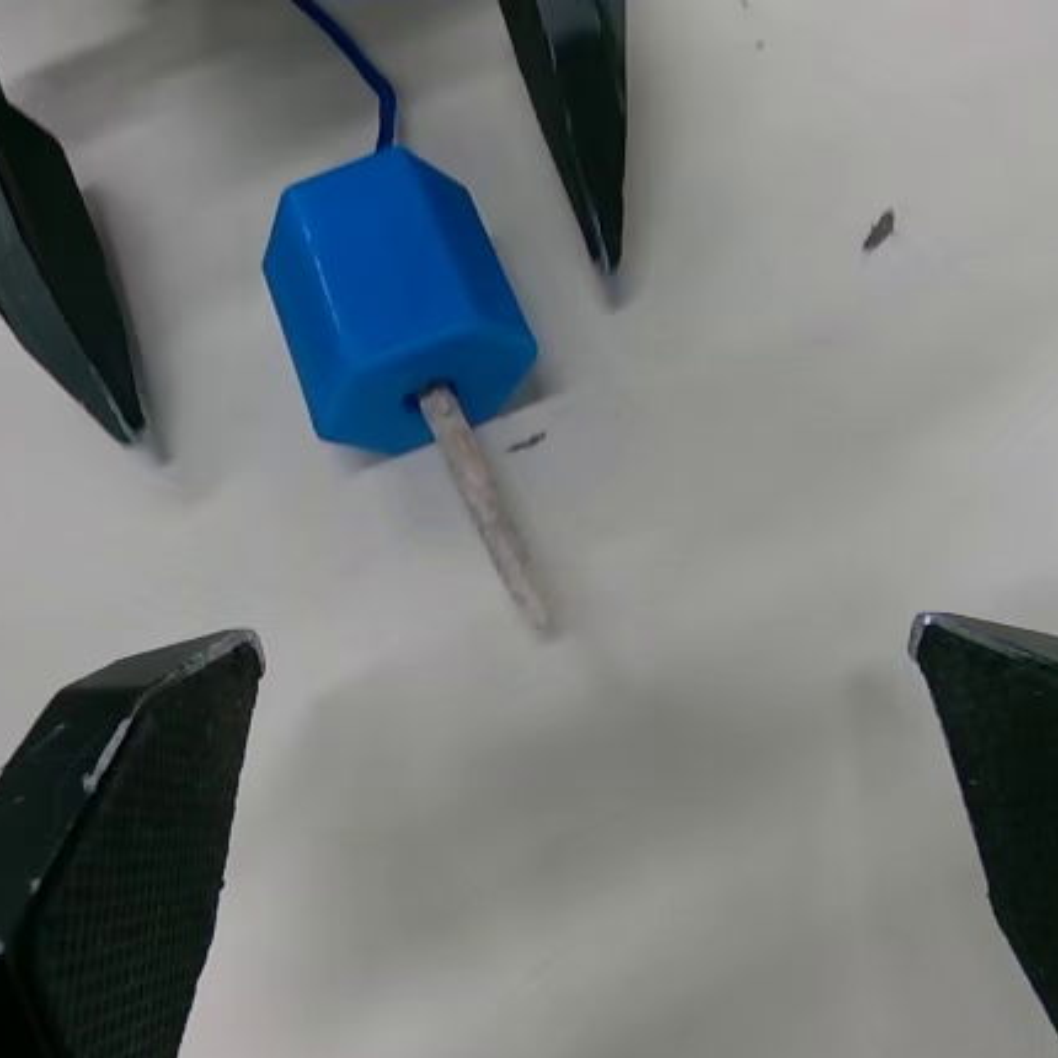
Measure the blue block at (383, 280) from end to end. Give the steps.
Physical size ≈ 3.1 cm
Opposite edges: (338, 167), (426, 387)
Apparent size = sqrt((426 - 338)^2 + (387 - 167)^2) = 237 px
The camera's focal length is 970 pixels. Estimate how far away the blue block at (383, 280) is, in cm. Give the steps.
Depth = focal length * physical size / apparent size = 970 * 3.1 / 237 = 12.7 cm
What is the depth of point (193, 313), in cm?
15.2
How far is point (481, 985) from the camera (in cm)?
12.0
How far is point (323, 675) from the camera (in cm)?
13.3
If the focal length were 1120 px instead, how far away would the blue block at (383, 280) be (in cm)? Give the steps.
Depth = focal length * physical size / apparent size = 1120 * 3.1 / 237 = 14.6 cm
